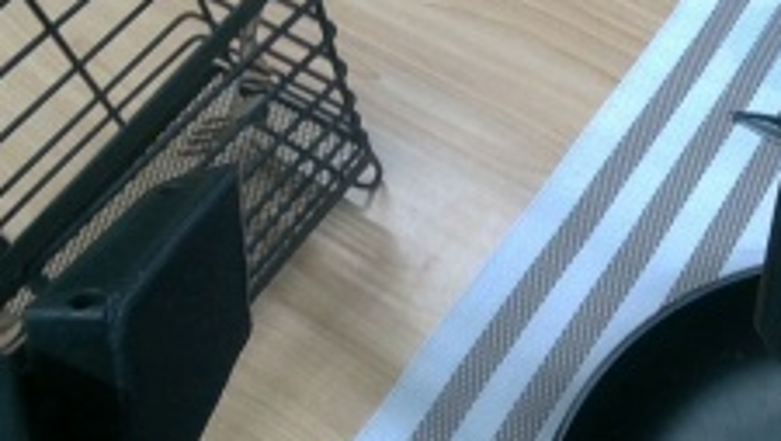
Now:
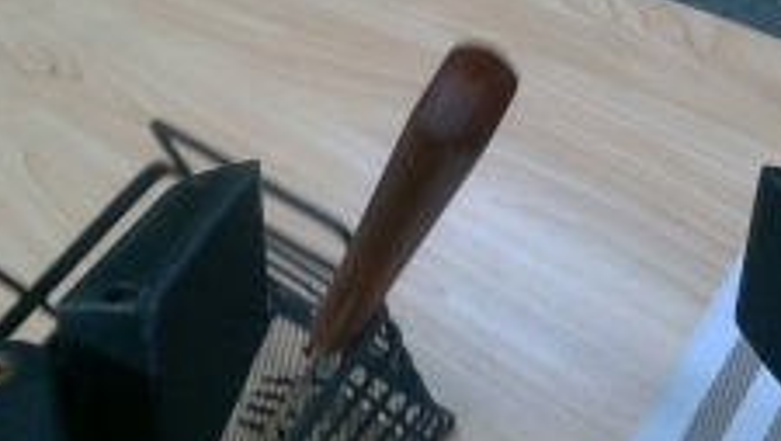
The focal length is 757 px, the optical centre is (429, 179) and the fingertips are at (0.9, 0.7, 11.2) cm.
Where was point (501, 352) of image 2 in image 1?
[426, 122]
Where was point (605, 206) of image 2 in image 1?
[530, 8]
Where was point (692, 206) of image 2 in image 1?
[609, 8]
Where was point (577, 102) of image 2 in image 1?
out of view
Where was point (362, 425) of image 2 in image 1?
[288, 173]
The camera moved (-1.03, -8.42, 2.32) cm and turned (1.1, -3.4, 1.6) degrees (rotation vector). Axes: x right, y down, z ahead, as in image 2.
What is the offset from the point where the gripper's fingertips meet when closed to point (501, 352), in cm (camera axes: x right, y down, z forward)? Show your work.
Match in image 1: (426, 122)
Lens distortion: small
With the camera's turn undone = (426, 122) rotated by (-1.1, 3.4, -1.6) degrees = (470, 136)
Parallax in y = 136 - 352 = -216 px
Pixels from centre = 136 - 179 = -43 px
Depth = (focal length * move down - pixels from centre * move ahead) / parallax = (757 * (-8.42) - (-43) * 2.32) / (-216) = (-6373.94 - (-99.76)) / (-216) = -6274.18 / (-216) = 29.0 cm
Right of the camera = (x - centre x) * depth / focal length = (501 - 429) * 29.0 / 757 = 2.8 cm
Down from the camera = (y - centre y) * depth / focal length = (352 - 179) * 29.0 / 757 = 6.6 cm
From the fingertips = (right, down, depth) - fingertips = (2.8, 6.6, 29.0) - (0.9, 0.7, 11.2) = (1.9, 5.9, 17.8) cm
If I closed now, would that point be between the fingertips? no
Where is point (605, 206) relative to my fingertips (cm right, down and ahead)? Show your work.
Match in image 1: (530, 8)
Lens distortion: small
With the camera's turn undone = (530, 8) rotated by (-1.1, 3.4, -1.6) degrees = (571, 18)
Parallax in y = 18 - 206 = -188 px
Pixels from centre = 18 - 179 = -161 px
Depth = (focal length * move down - pixels from centre * move ahead) / parallax = (757 * (-8.42) - (-161) * 2.32) / (-188) = (-6373.94 - (-373.52)) / (-188) = -6000.42 / (-188) = 31.9 cm
Right of the camera = (x - centre x) * depth / focal length = (605 - 429) * 31.9 / 757 = 7.4 cm
Down from the camera = (y - centre y) * depth / focal length = (206 - 179) * 31.9 / 757 = 1.1 cm
From the fingertips = (right, down, depth) - fingertips = (7.4, 1.1, 31.9) - (0.9, 0.7, 11.2) = (6.5, 0.4, 20.7) cm
If I closed now, would that point be between the fingertips? no
